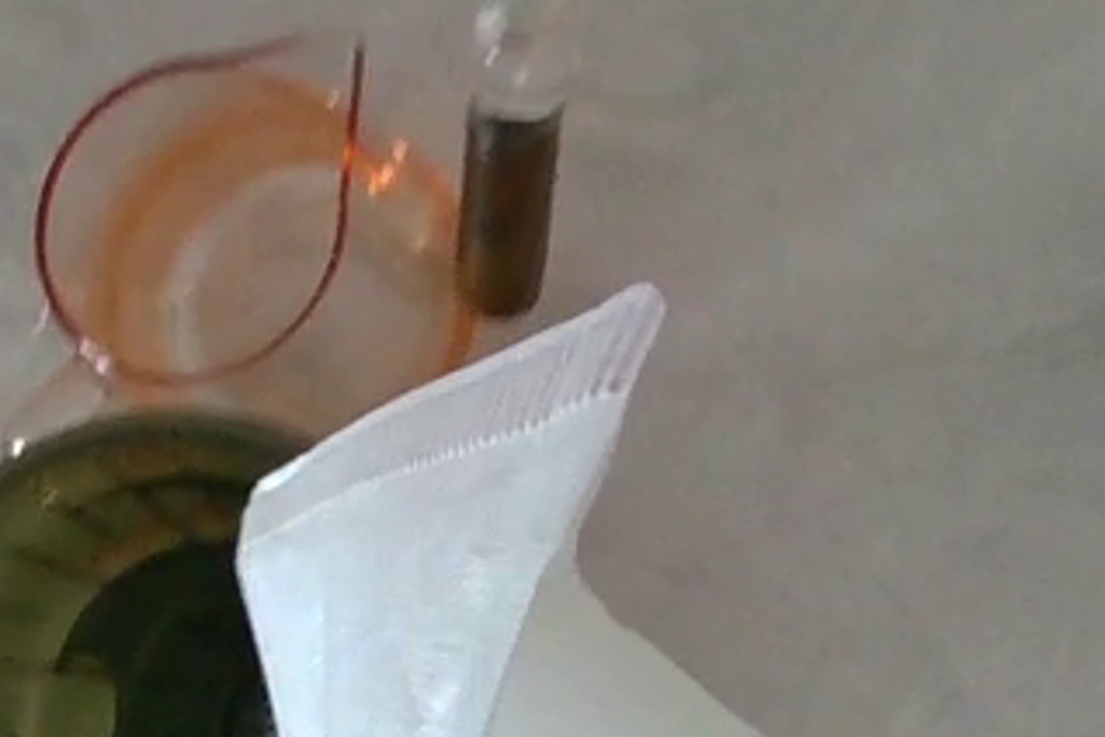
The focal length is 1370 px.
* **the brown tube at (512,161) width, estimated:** 2.1 cm
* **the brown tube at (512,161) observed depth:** 29.2 cm
